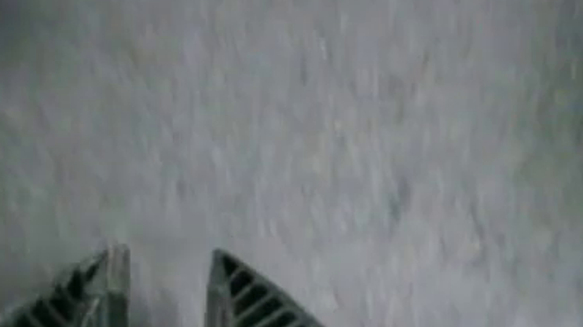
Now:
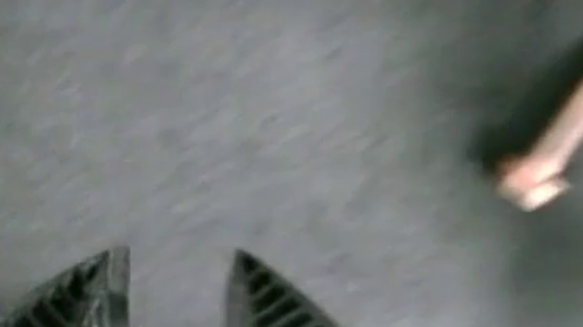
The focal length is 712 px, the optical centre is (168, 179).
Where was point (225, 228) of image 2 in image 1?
[387, 175]
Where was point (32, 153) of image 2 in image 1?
[162, 65]
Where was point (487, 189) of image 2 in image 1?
out of view
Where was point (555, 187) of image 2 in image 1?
out of view
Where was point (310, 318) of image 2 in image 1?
on the gripper
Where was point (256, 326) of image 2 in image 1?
on the gripper
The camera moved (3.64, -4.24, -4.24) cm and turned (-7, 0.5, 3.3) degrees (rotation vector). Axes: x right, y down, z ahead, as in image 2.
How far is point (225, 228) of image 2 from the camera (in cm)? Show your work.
Match in image 1: (387, 175)
Lens distortion: small
Without the rotation = (387, 175) rotated by (7, -0.5, -3.3) degrees = (379, 75)
Parallax in x = 379 − 225 = 154 px
Pixels from centre = 379 − 168 = 211 px
Depth = (focal length × move right − pixels from centre × move ahead) ÷ parallax = (712 × 3.64 − 211 × (-4.24)) ÷ 154 = (2591.68 − (-894.64)) ÷ 154 = 3486.32 ÷ 154 = 22.6 cm
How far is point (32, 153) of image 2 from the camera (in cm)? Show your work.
Match in image 1: (162, 65)
Lens distortion: small
Without the rotation = (162, 65) rotated by (7, -0.5, -3.3) degrees = (146, -26)
Parallax in y = -26 − 153 = -179 px
Pixels from centre = -26 − 179 = -205 px
Depth = (focal length × move down − pixels from centre × move ahead) ÷ parallax = (712 × (-4.24) − (-205) × (-4.24)) ÷ (-179) = (-3018.88 − 869.2) ÷ (-179) = -3888.08 ÷ (-179) = 21.7 cm
